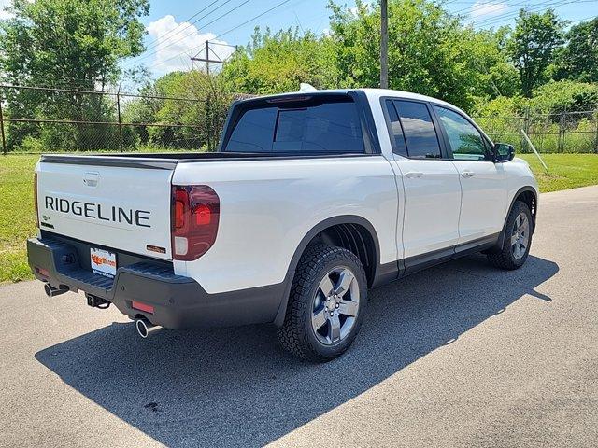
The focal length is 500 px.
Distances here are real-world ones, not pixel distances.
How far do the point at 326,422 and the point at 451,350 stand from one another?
1.36 metres

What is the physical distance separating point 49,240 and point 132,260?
1.10m

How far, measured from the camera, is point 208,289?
9.16 ft

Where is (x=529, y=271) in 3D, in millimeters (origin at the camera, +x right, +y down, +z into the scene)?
(2699, 553, 5836)

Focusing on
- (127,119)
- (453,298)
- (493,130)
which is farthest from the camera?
(493,130)

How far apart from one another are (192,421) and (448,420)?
145cm

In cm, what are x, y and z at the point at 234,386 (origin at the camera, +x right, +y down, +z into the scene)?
(-41, 105, 321)

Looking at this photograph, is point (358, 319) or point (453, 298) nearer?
point (358, 319)

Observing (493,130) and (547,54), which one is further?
(547,54)

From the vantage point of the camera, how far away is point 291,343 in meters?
3.34

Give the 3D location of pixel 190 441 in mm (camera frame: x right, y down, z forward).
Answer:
(-574, 1151, 2627)

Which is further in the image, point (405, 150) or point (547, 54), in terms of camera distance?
point (547, 54)

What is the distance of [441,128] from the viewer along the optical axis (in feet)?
15.4

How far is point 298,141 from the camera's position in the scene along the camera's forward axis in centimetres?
432

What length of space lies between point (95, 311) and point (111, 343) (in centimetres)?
81

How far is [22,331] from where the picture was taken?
406 cm

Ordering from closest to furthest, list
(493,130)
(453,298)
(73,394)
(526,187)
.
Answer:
(73,394) < (453,298) < (526,187) < (493,130)

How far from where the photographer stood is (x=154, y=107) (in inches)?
874

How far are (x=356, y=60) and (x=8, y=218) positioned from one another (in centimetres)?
1549

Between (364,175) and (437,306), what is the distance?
68.1 inches

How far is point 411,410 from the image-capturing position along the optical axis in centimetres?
293

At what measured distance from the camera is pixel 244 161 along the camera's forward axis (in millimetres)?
2957

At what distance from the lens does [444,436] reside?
267 cm
